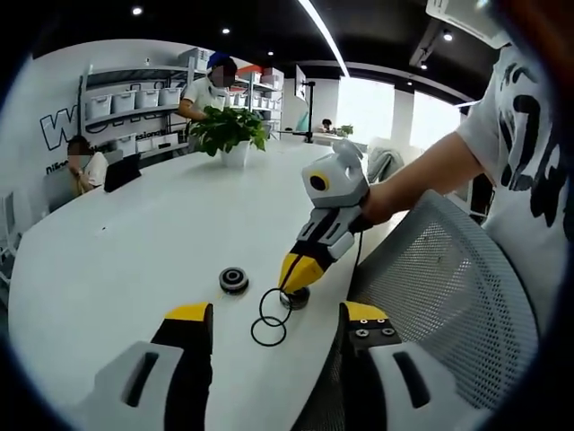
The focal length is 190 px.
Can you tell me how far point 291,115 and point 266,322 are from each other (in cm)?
593.4

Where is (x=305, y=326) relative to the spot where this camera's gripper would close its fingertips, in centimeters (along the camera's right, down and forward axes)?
(2.4, 8.2, 10.2)

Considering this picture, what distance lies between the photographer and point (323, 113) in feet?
16.12

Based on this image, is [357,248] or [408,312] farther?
[357,248]

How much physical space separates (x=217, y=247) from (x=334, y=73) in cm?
605.4

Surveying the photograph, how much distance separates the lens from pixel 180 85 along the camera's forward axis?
216.7cm

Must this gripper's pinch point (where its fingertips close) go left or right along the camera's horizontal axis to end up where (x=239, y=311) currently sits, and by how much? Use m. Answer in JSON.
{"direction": "left", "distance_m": 0.063}

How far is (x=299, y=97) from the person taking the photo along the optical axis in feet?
5.88

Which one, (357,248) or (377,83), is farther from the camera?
(377,83)

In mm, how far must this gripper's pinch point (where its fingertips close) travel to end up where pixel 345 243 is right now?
115

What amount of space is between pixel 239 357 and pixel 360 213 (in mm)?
228

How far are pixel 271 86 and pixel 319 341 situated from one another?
472.7 cm

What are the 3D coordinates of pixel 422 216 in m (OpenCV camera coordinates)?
(0.197, -0.002, 0.216)

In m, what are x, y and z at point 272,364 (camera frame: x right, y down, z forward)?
(-0.013, 0.166, 0.169)

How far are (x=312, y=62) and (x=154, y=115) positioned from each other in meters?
4.22

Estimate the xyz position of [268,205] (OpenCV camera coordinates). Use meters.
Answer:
(-0.042, -0.036, 0.520)

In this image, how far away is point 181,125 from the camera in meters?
2.48

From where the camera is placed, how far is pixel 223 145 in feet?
2.57

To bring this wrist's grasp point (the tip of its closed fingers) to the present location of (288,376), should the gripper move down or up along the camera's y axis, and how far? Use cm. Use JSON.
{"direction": "down", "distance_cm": 11.7}

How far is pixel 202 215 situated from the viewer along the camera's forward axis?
0.45 metres

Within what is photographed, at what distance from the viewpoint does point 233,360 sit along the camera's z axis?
0.17 m

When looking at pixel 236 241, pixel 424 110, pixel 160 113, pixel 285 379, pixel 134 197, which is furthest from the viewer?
pixel 424 110

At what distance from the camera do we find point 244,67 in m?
3.35

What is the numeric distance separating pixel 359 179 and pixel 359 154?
0.03m

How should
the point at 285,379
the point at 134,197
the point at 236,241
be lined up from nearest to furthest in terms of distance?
the point at 285,379 < the point at 236,241 < the point at 134,197

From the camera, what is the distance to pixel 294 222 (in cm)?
44.8

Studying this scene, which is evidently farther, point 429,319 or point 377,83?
point 377,83
